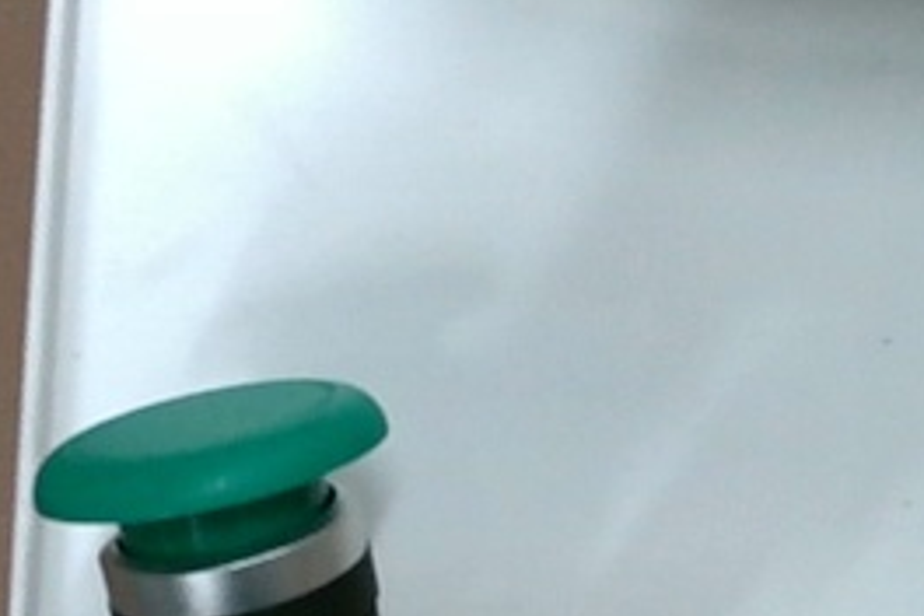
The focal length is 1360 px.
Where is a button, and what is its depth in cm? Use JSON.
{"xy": [211, 460], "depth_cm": 14.3}
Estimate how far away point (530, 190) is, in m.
0.23
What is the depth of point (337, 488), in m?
0.15
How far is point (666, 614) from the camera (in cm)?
23.5
